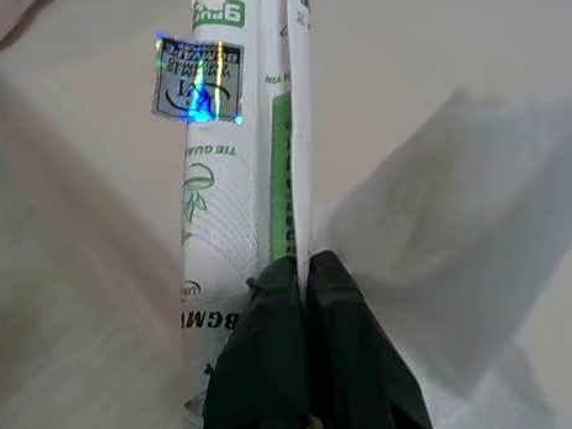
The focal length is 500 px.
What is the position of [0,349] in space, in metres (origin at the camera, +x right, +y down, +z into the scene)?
(-0.478, 0.227, 0.808)

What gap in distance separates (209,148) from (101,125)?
34.1 centimetres

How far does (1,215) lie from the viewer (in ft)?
2.948

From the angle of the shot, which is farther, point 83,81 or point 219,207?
point 83,81

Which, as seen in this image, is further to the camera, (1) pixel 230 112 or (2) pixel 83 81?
(2) pixel 83 81

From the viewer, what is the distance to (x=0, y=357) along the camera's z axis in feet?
2.641

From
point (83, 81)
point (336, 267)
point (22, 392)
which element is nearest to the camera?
point (336, 267)

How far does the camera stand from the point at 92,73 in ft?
1.470

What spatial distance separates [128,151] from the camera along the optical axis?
16.09 inches

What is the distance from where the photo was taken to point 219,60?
4.92 inches

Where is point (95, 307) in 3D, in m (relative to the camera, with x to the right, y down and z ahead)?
(-0.327, 0.160, 0.840)

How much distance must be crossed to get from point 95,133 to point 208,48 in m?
0.326

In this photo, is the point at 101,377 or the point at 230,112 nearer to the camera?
the point at 230,112

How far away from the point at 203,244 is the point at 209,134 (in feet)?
0.089

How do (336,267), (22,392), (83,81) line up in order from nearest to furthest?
(336,267) < (83,81) < (22,392)

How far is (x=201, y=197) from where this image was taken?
0.110 meters

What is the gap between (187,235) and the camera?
111 mm

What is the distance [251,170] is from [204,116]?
0.058 ft

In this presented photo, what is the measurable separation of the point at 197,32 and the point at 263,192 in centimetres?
4.7

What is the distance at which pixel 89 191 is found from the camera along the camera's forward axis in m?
0.394

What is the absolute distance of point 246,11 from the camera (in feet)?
0.431

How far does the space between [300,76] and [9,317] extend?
2.871 feet

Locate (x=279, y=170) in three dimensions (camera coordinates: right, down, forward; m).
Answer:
(-0.002, -0.010, 0.116)
